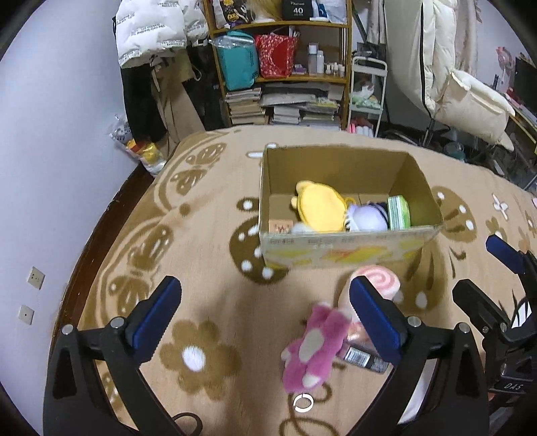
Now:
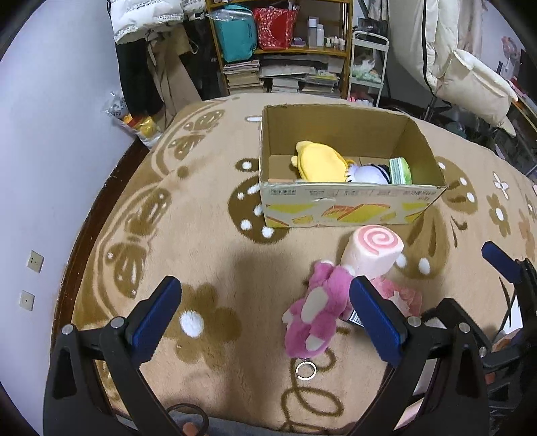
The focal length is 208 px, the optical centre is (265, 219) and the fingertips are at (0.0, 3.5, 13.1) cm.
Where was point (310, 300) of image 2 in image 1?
[307, 340]
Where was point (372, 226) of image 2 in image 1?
[369, 267]
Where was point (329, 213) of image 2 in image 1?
[327, 256]
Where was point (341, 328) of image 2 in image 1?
[338, 364]
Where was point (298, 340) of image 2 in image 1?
[296, 376]
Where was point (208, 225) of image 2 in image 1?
[209, 265]
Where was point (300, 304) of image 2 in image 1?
[298, 343]
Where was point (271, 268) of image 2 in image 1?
[270, 308]
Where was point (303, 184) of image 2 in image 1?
[301, 235]
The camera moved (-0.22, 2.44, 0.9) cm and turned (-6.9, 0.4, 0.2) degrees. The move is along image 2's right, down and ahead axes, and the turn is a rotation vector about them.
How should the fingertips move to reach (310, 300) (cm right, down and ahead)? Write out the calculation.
Same point in image 1: (307, 340)
Lens distortion: too large to triangulate
Depth by eye ≈ 20.9 cm
Right of the camera ≈ 4.8 cm
Down from the camera ≈ 8.8 cm
From the fingertips = (right, down, depth) - fingertips = (4.8, 8.8, 20.9) - (0.0, 3.5, 13.1) = (4.8, 5.3, 7.8) cm
Would the fingertips close on that exact spot? no
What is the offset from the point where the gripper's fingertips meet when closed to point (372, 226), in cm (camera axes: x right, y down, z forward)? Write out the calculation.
Same point in image 1: (369, 267)
Lens distortion: too large to triangulate
Depth by eye ≈ 24.0 cm
Right of the camera ≈ 13.6 cm
Down from the camera ≈ 0.9 cm
From the fingertips = (right, down, depth) - fingertips = (13.6, 0.9, 24.0) - (0.0, 3.5, 13.1) = (13.6, -2.6, 10.9) cm
Would the fingertips close on that exact spot? no
